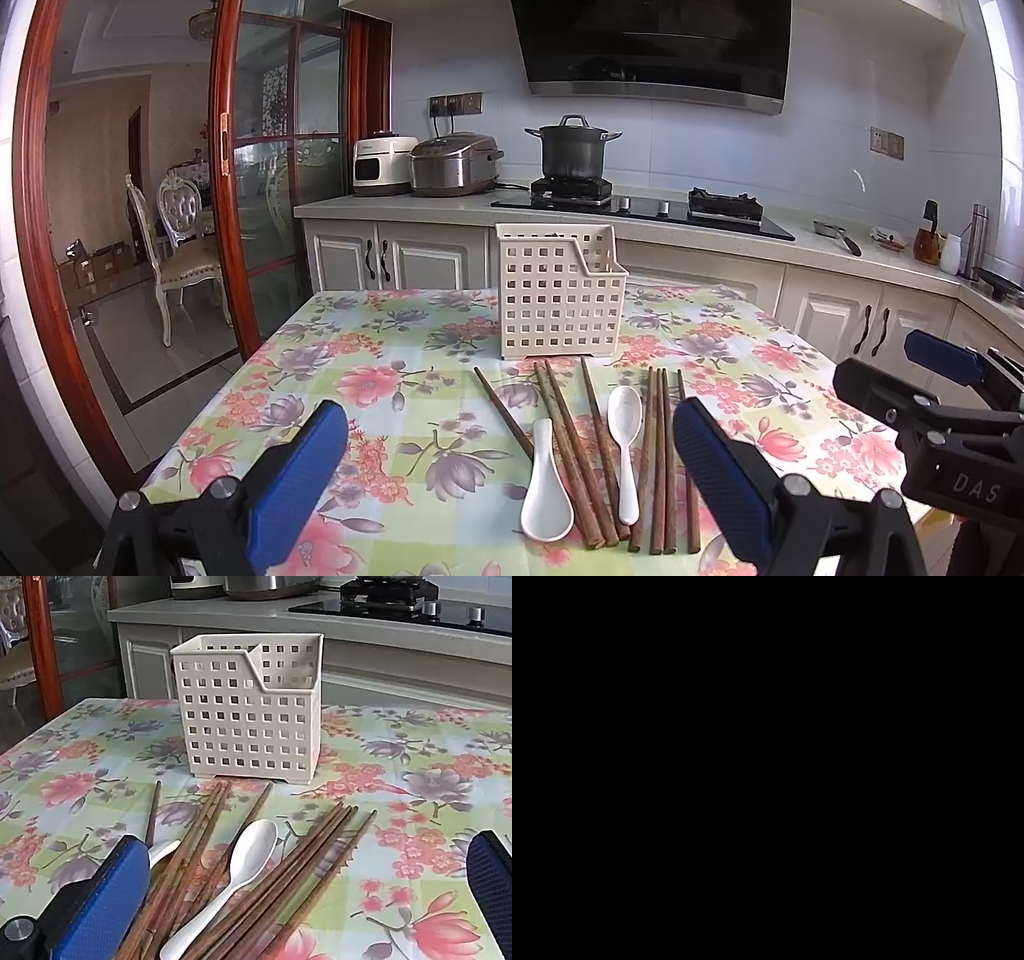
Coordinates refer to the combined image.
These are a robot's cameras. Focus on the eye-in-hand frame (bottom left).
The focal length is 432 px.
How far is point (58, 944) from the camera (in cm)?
6.4
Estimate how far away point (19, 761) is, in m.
0.510
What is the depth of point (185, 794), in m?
0.446
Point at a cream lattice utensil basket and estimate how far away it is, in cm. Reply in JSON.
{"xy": [252, 711], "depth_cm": 43.4}
